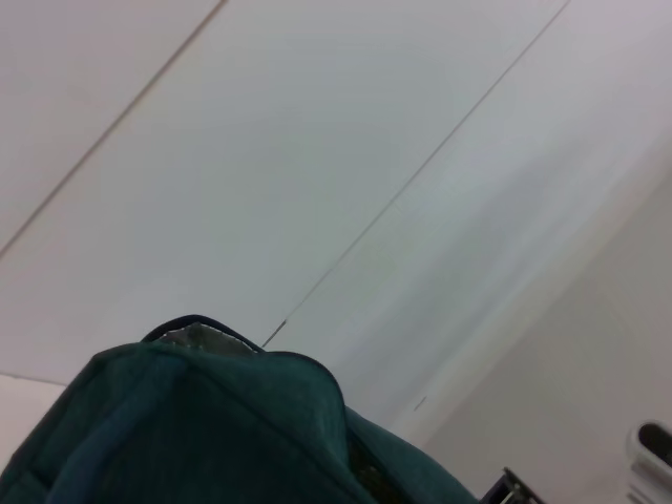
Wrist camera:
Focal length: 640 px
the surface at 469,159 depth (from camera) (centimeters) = 84.1
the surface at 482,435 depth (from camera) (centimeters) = 175.2
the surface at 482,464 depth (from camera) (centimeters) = 173.5
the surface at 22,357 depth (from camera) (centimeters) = 51.4
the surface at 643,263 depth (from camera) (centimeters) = 175.6
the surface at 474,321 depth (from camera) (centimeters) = 134.0
